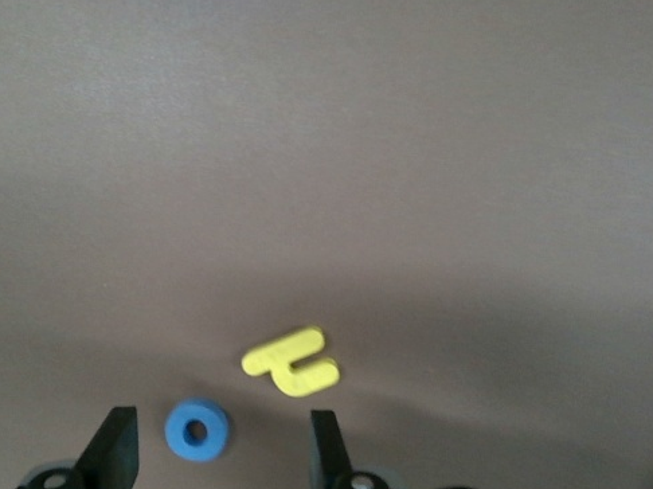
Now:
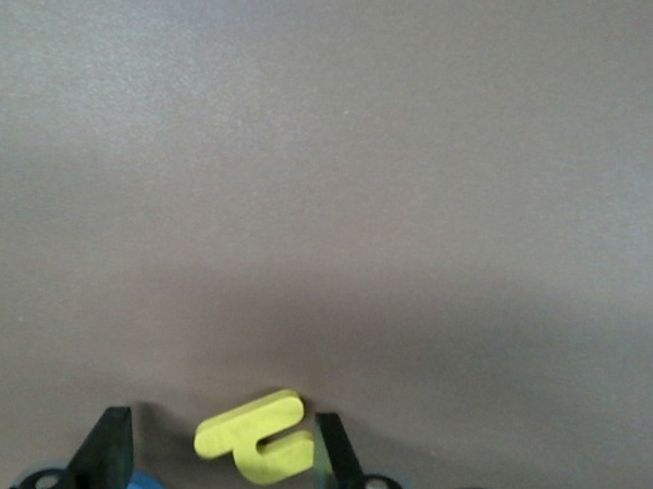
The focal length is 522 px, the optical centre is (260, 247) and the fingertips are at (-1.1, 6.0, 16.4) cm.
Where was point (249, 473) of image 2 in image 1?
[284, 387]
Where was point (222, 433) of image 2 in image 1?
[262, 357]
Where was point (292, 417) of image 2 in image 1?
[316, 346]
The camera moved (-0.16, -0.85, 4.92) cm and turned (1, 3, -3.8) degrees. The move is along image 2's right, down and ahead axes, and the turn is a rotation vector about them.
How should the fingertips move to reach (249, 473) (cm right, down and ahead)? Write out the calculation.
Match in image 1: (284, 387)
Lens distortion: small
Without the rotation = (284, 387) rotated by (-1, -3, 3.8) degrees = (247, 397)
Shift in y = 397 - 473 = -76 px
Pixels from centre = 397 - 247 = 150 px
Depth = (focal length * move down - pixels from centre * move ahead) / shift = (522 * (-0.85) - 150 * 4.92) / (-76) = (-443.7 - 738) / (-76) = -1181.7 / (-76) = 15.5 cm
Right of the camera = (x - centre x) * depth / focal length = (249 - 260) * 15.5 / 522 = -0.3 cm
Down from the camera = (y - centre y) * depth / focal length = (473 - 247) * 15.5 / 522 = 6.7 cm
From the fingertips = (right, down, depth) - fingertips = (-0.3, 6.7, 15.5) - (-1.1, 6.0, 16.4) = (0.8, 0.7, -0.9) cm
If I closed now, would that point be between the fingertips? yes
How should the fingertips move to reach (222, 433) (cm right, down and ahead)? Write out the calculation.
Match in image 1: (262, 357)
Lens distortion: small
Without the rotation = (262, 357) rotated by (-1, -3, 3.8) degrees = (227, 366)
Shift in y = 366 - 433 = -67 px
Pixels from centre = 366 - 247 = 119 px
Depth = (focal length * move down - pixels from centre * move ahead) / shift = (522 * (-0.85) - 119 * 4.92) / (-67) = (-443.7 - 585.48) / (-67) = -1029.18 / (-67) = 15.4 cm
Right of the camera = (x - centre x) * depth / focal length = (222 - 260) * 15.4 / 522 = -1.1 cm
Down from the camera = (y - centre y) * depth / focal length = (433 - 247) * 15.4 / 522 = 5.5 cm
From the fingertips = (right, down, depth) - fingertips = (-1.1, 5.5, 15.4) - (-1.1, 6.0, 16.4) = (0.0, -0.5, -1.0) cm
If I closed now, would that point be between the fingertips? yes
